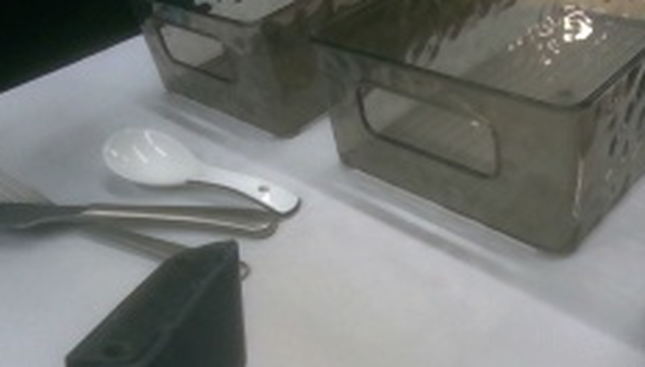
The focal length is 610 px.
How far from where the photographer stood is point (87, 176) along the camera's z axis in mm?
398

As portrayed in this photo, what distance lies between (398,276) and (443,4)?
187mm

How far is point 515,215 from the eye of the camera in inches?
10.41

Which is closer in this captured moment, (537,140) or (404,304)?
(537,140)

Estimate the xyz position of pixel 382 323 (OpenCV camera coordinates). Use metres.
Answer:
(0.025, 0.059, 0.250)

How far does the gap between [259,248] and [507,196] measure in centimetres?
12.5

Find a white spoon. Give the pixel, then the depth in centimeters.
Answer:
(168, 162), 38.7 centimeters

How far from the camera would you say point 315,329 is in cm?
25.6

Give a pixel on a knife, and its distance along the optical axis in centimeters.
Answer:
[68,212], 35.2 centimeters

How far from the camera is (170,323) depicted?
0.073 meters

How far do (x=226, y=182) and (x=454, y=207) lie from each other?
13.4 centimetres

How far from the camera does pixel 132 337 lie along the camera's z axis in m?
0.071

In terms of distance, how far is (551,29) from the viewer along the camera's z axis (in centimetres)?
44.4

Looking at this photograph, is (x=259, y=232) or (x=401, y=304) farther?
(x=259, y=232)

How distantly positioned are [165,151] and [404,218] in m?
0.170

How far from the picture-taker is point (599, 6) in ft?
1.483

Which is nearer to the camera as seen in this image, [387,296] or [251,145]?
[387,296]

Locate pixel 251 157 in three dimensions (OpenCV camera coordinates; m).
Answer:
(-0.042, -0.015, 0.381)

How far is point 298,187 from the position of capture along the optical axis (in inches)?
13.61
